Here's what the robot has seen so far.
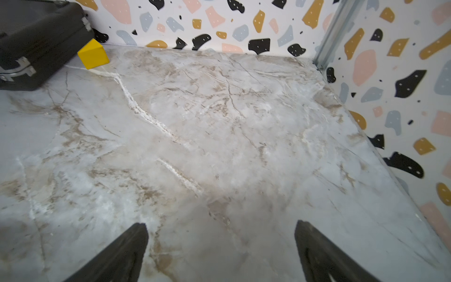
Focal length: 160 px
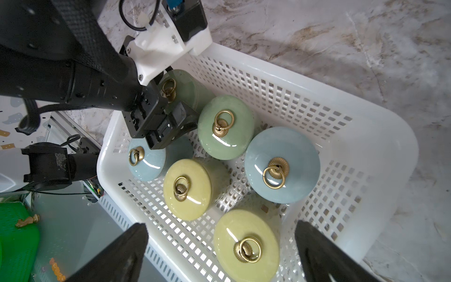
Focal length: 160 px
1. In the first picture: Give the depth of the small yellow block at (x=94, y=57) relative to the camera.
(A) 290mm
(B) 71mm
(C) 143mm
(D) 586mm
A
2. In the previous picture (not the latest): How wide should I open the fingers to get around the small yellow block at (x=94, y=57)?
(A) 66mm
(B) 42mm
B
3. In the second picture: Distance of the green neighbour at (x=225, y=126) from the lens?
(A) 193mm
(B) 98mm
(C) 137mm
A
